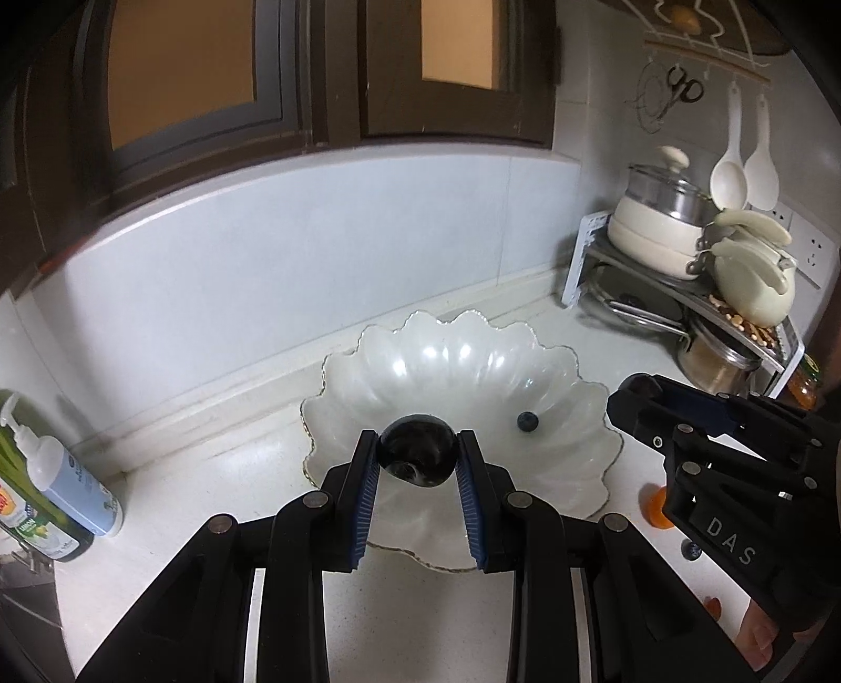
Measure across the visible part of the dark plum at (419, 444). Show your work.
Actual span ≈ 2.6 cm
Opposite edges: (405, 481), (431, 415)
Span in the image = √((431 - 405)² + (481 - 415)²) = 71 px
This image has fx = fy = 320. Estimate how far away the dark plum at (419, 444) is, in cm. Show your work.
Depth = focal length × actual span / span in the image = 320 × 2.6 / 71 = 11.7 cm
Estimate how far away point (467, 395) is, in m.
0.356
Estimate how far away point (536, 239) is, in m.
0.463
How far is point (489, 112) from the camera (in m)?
0.354
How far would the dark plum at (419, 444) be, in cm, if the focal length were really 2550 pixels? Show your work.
Depth = focal length × actual span / span in the image = 2550 × 2.6 / 71 = 93.4 cm
